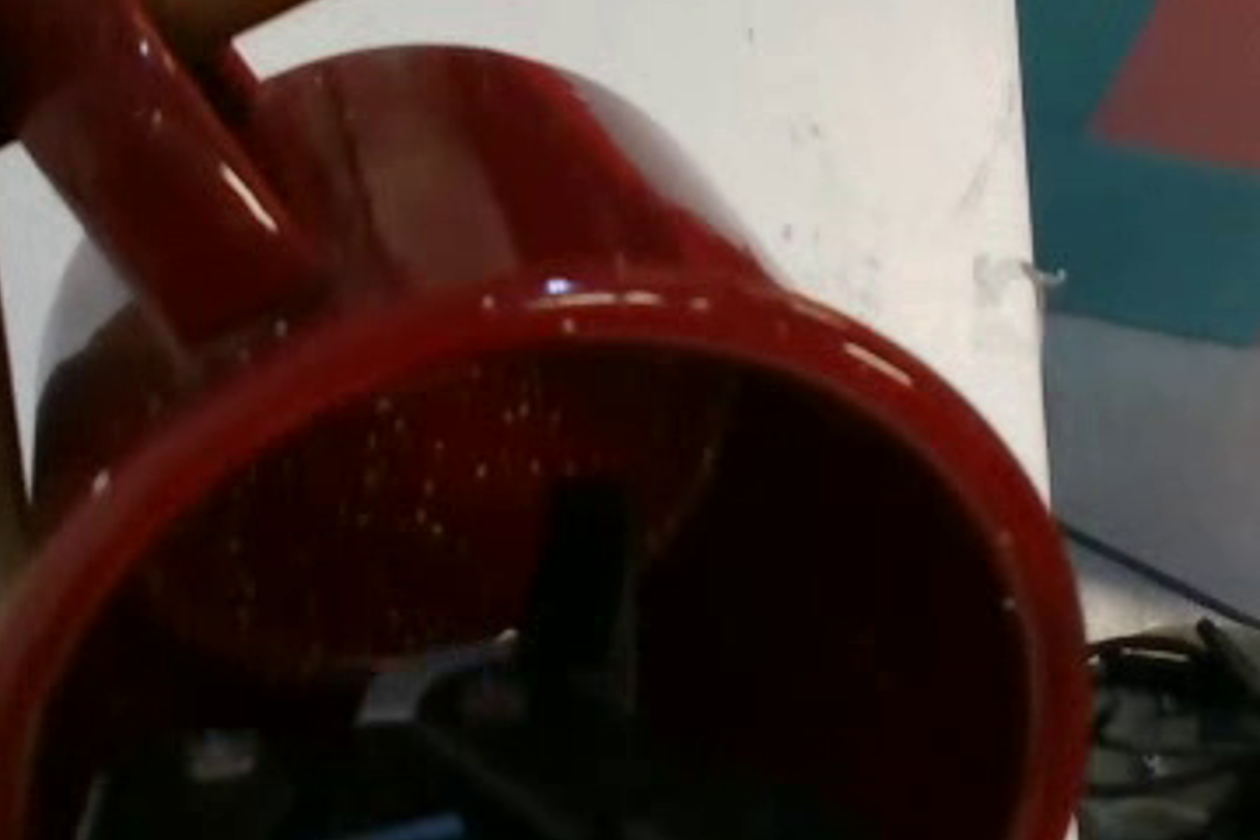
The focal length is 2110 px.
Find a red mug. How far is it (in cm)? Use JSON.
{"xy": [421, 281], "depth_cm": 16.6}
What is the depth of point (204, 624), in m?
0.259
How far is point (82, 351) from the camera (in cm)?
19.6
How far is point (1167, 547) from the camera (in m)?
1.108
